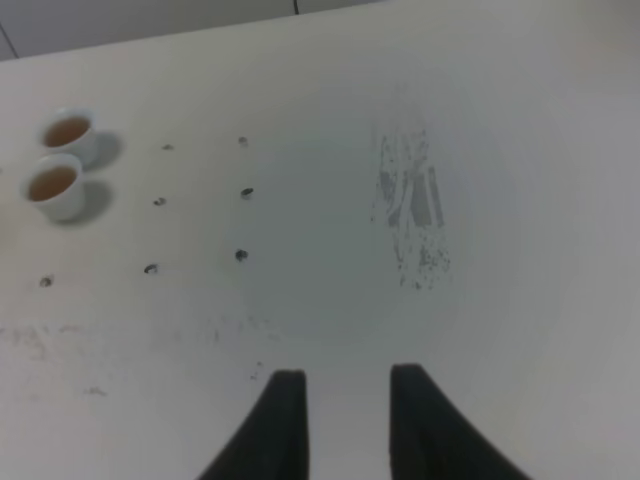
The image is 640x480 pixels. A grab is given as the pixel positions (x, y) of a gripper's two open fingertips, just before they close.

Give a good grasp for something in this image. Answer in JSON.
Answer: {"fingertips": [[24, 222], [105, 177]]}

